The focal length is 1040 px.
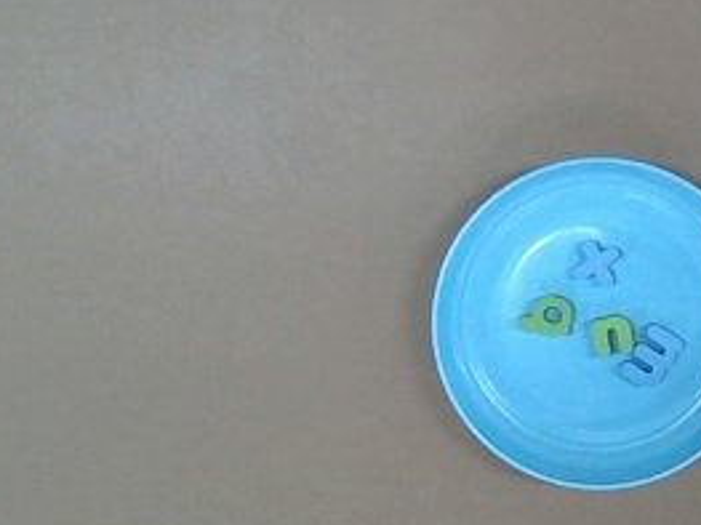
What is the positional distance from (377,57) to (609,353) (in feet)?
0.754

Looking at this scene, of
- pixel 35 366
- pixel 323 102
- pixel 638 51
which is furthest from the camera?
pixel 35 366

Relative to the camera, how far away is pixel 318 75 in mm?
642

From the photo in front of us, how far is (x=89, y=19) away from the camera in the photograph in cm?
66.4

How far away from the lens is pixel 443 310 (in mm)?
621

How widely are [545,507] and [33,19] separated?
1.436ft

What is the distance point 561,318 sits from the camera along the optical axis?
623 millimetres

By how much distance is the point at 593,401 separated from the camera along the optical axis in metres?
0.626

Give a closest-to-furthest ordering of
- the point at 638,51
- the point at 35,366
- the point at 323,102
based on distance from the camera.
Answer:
1. the point at 638,51
2. the point at 323,102
3. the point at 35,366

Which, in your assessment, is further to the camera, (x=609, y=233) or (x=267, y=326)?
(x=267, y=326)

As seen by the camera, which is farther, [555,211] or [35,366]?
[35,366]

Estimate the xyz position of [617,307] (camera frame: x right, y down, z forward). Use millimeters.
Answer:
(163, 28, 617)

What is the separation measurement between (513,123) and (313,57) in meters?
0.129

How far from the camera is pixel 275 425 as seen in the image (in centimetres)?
67.0

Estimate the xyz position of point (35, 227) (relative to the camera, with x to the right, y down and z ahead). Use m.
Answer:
(-0.192, -0.022, 0.684)

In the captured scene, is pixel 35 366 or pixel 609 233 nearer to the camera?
pixel 609 233

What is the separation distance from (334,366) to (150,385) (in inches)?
4.60

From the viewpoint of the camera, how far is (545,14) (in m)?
0.613

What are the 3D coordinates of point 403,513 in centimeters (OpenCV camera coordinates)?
(3.5, 15.8, 66.1)

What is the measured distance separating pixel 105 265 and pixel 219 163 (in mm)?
97

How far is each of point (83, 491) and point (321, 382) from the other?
0.168 metres

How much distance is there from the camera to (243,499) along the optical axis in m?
0.679

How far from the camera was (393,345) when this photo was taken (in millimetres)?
651
